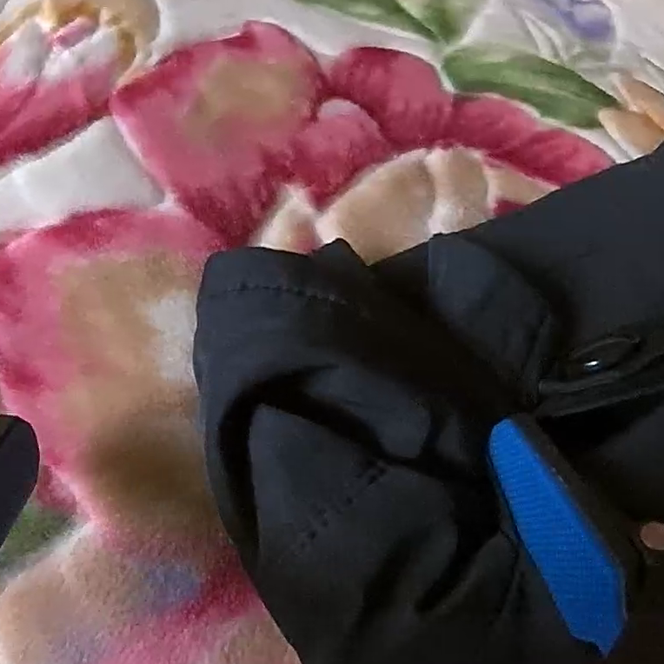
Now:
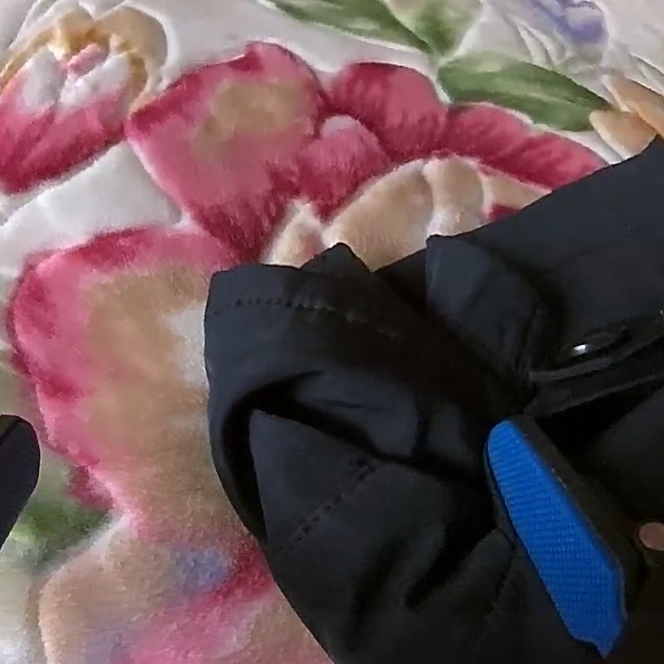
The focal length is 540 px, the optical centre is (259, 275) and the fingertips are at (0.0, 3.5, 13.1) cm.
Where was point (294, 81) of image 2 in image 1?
[292, 62]
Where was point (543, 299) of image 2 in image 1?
[551, 306]
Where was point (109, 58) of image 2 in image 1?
[97, 32]
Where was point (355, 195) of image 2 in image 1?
[352, 182]
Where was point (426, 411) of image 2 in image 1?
[438, 413]
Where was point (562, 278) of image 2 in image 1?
[567, 275]
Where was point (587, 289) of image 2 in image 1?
[592, 286]
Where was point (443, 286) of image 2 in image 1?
[447, 286]
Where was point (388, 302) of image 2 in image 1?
[386, 299]
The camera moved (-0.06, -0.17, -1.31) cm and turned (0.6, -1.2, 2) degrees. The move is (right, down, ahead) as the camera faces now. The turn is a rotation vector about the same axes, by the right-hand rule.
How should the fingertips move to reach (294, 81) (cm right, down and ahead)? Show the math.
Same point in image 1: (292, 62)
Lens distortion: too large to triangulate
Estimated depth ≈ 21.8 cm
Right of the camera ≈ 1.5 cm
Down from the camera ≈ -8.3 cm
Offset = (right, down, depth) − fingertips = (1.5, -8.3, 21.8) − (0.0, 3.5, 13.1) = (1.5, -11.8, 8.7) cm
Would closing now pinch that exact spot? no
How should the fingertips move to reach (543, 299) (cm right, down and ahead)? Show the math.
Same point in image 1: (551, 306)
Lens distortion: significant, but it mostly cancels in the depth
With the camera's turn undone = (551, 306) rotated by (-0.6, 1.2, -2) degrees = (567, 302)
Shift in x = 567 − 543 = 24 px
Pixels from centre = 567 − 259 = 308 px
Depth = (focal length × move right − pixels from centre × move ahead) / shift = (540 × (-0.06) − 308 × (-1.31)) / 24 = (-32.4 − (-403.48)) / 24 = 371.08 / 24 = 15.5 cm
Right of the camera ≈ 9.1 cm
Down from the camera ≈ 0.7 cm
Offset = (right, down, depth) − fingertips = (9.1, 0.7, 15.5) − (0.0, 3.5, 13.1) = (9.1, -2.8, 2.4) cm
Would closing now pinch that exact spot? no
